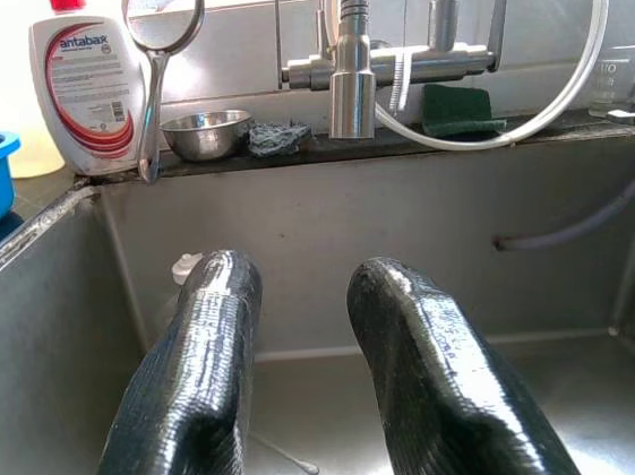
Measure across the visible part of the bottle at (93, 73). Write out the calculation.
Real size ≈ 9.0 cm
Edges: (34, 84), (140, 65)
Size in the image = sqrt((140 - 34)^2 + (84 - 65)^2) = 108 px
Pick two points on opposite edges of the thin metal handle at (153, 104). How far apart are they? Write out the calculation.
Real size ≈ 11.5 cm
Edges: (147, 182), (157, 55)
Size in the image = sqrt((157 - 147)^2 + (182 - 55)^2) = 127 px
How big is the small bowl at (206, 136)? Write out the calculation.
Real size ≈ 7.5 cm
Edges: (167, 141), (248, 131)
Size in the image = sqrt((248 - 167)^2 + (141 - 131)^2) = 82 px
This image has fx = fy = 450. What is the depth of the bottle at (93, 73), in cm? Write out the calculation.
Depth = focal length * real size / size in the image = 450 * 9.0 / 108 = 37.5 cm
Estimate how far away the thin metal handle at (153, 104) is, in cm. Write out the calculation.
Depth = focal length * real size / size in the image = 450 * 11.5 / 127 = 40.7 cm
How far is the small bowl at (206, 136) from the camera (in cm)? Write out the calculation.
Depth = focal length * real size / size in the image = 450 * 7.5 / 82 = 41.2 cm
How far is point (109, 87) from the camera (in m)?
0.39
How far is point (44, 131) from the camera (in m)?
0.42
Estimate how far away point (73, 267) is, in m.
0.36
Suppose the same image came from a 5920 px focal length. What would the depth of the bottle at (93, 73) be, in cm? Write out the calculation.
Depth = focal length * real size / size in the image = 5920 * 9.0 / 108 = 493.3 cm
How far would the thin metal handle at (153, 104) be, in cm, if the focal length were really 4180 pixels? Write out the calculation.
Depth = focal length * real size / size in the image = 4180 * 11.5 / 127 = 378.5 cm
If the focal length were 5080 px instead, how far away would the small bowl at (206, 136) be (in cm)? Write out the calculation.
Depth = focal length * real size / size in the image = 5080 * 7.5 / 82 = 464.6 cm
